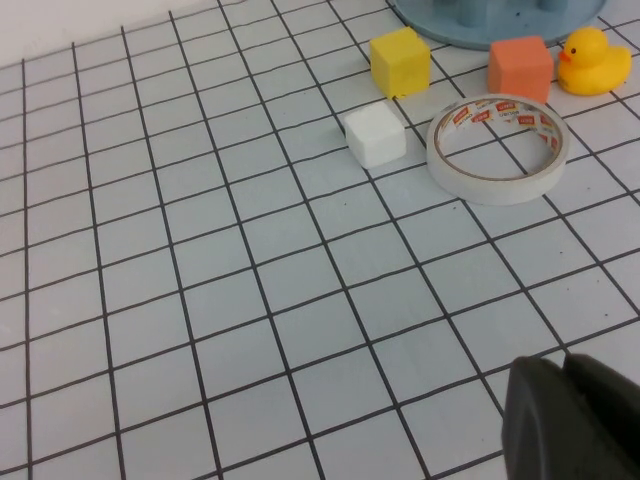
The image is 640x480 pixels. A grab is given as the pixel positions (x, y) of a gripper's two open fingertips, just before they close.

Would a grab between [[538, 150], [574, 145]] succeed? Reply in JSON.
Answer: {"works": true}

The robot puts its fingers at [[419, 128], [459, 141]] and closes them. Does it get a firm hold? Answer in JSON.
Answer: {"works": true}

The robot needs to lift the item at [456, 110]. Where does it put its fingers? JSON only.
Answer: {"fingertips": [[521, 159], [553, 213]]}

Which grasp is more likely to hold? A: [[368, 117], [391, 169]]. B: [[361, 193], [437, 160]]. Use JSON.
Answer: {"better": "A", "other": "misses"}

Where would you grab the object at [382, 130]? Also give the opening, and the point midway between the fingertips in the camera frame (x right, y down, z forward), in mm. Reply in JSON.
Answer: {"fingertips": [[339, 158], [408, 131]], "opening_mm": 55, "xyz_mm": [37, -72, 436]}

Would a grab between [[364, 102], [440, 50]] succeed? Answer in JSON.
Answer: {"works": true}

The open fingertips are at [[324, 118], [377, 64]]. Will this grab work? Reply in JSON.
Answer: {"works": false, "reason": "finger_hits_object"}

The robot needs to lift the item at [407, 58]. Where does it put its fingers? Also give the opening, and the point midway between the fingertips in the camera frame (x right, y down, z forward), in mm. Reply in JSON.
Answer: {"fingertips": [[365, 85], [432, 63]], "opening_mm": 57, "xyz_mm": [61, -135, 480]}

